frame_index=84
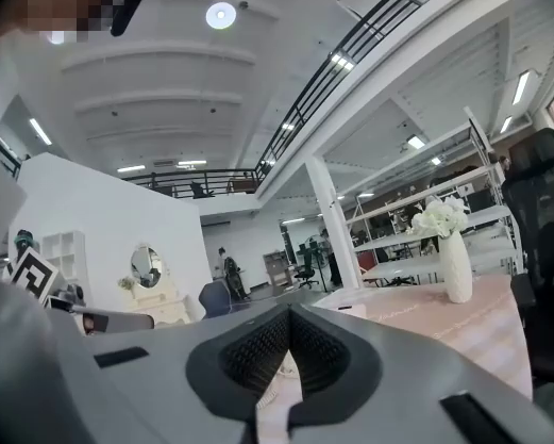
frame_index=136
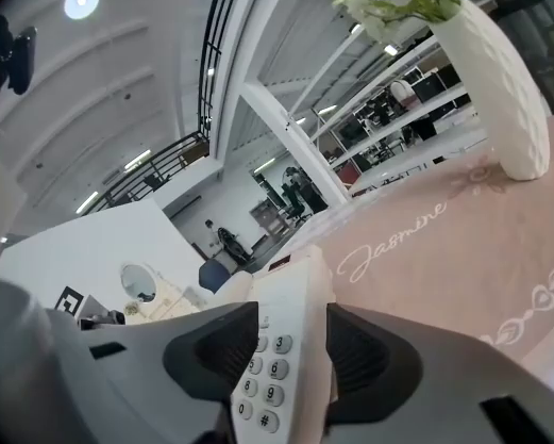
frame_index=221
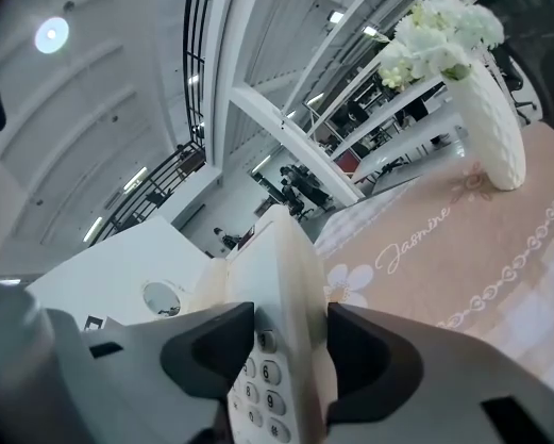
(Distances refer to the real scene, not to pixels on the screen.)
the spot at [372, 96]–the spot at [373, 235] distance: 20.0 ft.
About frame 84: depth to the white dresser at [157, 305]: 5.1 ft.
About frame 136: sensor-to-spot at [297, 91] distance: 9.4 ft.
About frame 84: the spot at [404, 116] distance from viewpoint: 6.3 ft.
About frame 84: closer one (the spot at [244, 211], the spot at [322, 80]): The spot at [322, 80].
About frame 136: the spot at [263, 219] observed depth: 17.3 ft.
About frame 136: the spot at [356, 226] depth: 0.9 ft.
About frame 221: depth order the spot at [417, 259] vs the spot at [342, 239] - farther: The spot at [342, 239].
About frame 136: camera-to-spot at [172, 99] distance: 11.9 ft.
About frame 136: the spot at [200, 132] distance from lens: 12.9 ft.
